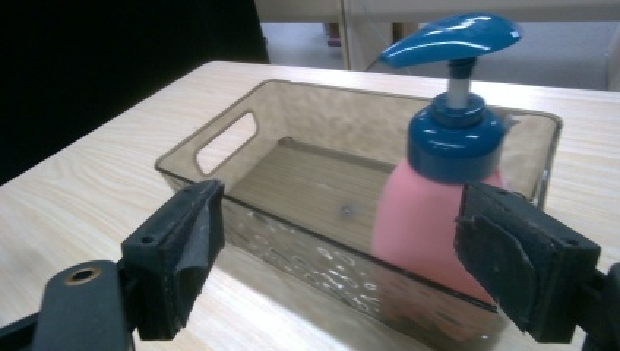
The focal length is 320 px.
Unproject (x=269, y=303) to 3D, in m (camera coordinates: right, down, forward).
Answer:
(-0.029, 0.094, 0.232)

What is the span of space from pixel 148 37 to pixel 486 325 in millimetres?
1224

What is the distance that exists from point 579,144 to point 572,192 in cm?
6.8

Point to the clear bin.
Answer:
[242, 132]

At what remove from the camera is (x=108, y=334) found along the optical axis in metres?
0.05

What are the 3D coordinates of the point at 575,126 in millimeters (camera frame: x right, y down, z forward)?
(260, -48, 309)

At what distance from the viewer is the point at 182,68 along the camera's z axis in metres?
1.20

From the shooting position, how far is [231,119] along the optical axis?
0.31 metres

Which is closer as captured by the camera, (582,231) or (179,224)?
(179,224)

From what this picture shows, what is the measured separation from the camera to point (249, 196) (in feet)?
1.05

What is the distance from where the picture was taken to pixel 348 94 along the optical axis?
296 millimetres

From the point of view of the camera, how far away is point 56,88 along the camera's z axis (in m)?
0.86

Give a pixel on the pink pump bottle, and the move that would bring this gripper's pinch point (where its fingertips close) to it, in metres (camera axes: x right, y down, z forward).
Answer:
(430, 220), offset (0.044, 0.013, 0.025)

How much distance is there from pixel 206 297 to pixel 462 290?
7.30 inches

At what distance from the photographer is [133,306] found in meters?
0.06

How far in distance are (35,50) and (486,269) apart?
3.567 feet

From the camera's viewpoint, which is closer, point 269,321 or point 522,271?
point 522,271

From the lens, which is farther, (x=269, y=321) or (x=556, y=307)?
(x=269, y=321)

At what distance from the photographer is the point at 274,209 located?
0.990 ft
